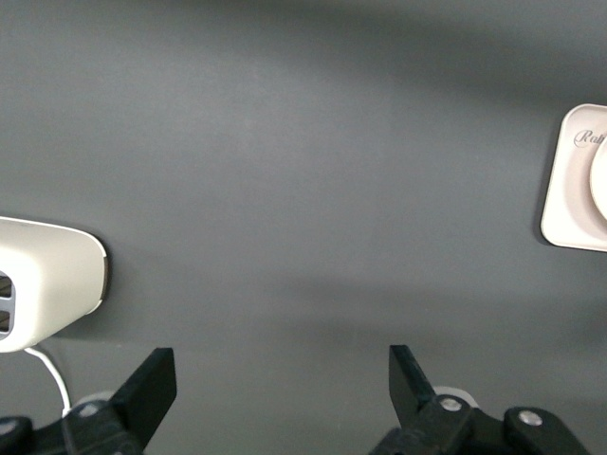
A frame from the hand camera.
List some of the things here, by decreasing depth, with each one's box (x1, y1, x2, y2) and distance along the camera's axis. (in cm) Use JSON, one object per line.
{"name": "white plastic device", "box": [542, 104, 607, 251], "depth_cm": 57.8}
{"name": "white plastic device", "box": [0, 217, 107, 353], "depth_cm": 44.1}

